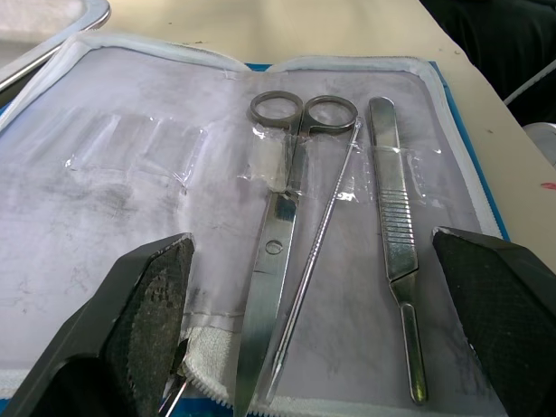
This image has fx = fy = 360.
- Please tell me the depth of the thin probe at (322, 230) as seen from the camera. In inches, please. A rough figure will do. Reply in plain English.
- Along the camera's viewing axis, the thin probe at (322, 230) is 4 in out.
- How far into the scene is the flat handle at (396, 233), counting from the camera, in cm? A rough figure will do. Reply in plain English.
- The range from the camera to the flat handle at (396, 233) is 10 cm.
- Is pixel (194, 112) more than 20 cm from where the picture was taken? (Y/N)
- N
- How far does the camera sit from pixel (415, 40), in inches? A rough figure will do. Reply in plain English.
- Along the camera's viewing axis, pixel (415, 40) is 8 in out.
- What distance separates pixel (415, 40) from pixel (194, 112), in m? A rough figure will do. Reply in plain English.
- The 3D distance between pixel (415, 40) and pixel (194, 112) comes to 0.15 m.
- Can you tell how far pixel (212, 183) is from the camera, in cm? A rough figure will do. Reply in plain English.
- The z-distance from the camera to pixel (212, 183) is 12 cm.
